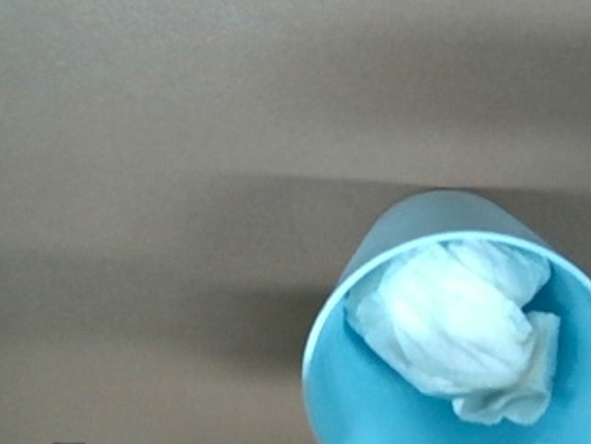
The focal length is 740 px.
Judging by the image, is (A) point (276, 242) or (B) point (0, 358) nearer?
(A) point (276, 242)

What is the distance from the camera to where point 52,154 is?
0.842 feet

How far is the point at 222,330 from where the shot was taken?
26.7cm

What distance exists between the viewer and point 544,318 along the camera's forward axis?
0.658 ft

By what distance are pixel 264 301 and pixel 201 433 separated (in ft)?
0.19

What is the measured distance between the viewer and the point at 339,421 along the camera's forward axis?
194mm

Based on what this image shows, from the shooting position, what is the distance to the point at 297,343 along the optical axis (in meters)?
0.27

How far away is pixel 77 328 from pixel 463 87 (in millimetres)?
160

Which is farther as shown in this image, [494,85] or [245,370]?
[245,370]

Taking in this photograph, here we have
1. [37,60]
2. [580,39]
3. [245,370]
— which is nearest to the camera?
[580,39]

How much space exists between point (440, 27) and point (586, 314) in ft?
0.32

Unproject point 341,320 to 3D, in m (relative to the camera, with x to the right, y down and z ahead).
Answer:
(0.014, 0.029, 0.215)

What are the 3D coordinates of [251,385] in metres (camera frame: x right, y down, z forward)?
(-0.016, 0.059, 0.272)

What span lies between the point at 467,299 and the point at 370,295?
0.03 meters

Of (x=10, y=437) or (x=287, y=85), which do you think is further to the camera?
(x=10, y=437)

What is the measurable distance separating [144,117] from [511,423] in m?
0.15

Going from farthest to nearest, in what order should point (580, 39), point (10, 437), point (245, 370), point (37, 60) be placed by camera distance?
point (10, 437), point (245, 370), point (37, 60), point (580, 39)

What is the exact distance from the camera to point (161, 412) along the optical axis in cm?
27.9

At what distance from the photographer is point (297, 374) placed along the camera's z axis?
0.881 feet

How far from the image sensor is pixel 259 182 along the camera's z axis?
250 mm

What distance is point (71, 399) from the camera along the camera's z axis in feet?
0.93

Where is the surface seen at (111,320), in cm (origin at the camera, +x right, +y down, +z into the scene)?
(-6.5, 3.5, 27.1)

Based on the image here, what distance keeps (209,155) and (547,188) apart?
113mm
